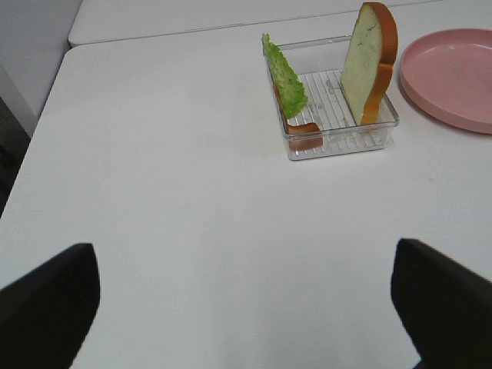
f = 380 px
the slice located at (373, 48) offset from gripper (L/R) = 15.1 cm right
the slice located at (373, 48) axial distance ahead of gripper = 35.1 cm
